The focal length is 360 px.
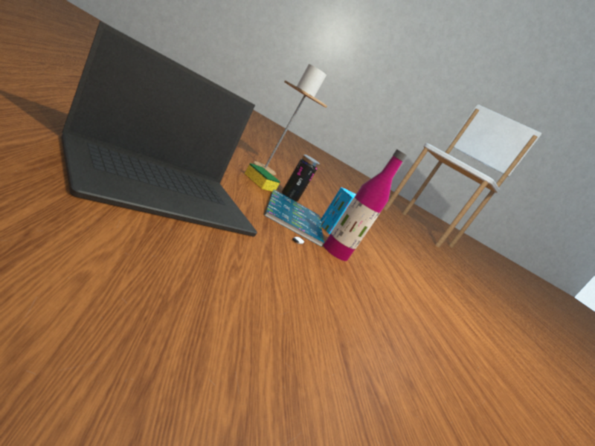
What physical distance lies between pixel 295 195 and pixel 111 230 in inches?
28.32

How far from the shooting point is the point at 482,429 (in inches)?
22.09

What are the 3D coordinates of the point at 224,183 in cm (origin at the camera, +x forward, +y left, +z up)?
(95.4, 19.2, 10.3)

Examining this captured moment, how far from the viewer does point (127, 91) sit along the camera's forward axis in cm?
69.2

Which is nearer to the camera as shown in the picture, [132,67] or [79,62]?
[132,67]

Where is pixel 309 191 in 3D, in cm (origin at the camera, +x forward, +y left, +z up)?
(147.4, -5.0, 12.9)

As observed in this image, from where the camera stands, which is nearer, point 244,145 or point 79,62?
point 79,62

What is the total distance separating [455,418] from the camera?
0.546 meters

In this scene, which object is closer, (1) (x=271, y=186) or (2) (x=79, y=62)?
(1) (x=271, y=186)

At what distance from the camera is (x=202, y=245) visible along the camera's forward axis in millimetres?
597

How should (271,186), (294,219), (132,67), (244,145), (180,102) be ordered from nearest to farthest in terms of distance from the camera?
(132,67) < (180,102) < (294,219) < (271,186) < (244,145)

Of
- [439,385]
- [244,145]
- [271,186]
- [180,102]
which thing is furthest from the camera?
[244,145]

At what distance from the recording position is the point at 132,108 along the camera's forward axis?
27.99 inches

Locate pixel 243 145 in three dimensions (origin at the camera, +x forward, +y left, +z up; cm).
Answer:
(158.4, 23.7, 34.2)

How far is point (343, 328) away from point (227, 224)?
0.289m

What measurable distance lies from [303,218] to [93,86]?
1.919ft

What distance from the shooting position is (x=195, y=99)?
2.529ft

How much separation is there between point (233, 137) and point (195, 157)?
0.331 feet

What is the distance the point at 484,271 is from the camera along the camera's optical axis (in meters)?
2.183

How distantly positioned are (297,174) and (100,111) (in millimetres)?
597

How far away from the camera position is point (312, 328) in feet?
1.820

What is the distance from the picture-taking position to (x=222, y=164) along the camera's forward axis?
877mm

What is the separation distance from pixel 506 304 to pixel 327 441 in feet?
5.039
